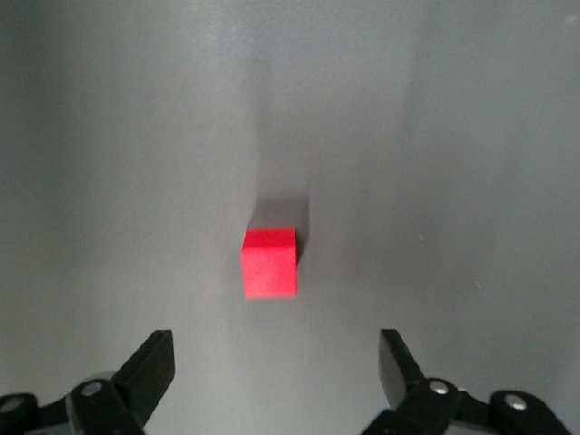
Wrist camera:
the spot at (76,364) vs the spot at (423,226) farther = spot at (76,364)
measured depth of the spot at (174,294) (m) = 0.27
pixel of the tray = no tray visible
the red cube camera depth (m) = 0.22
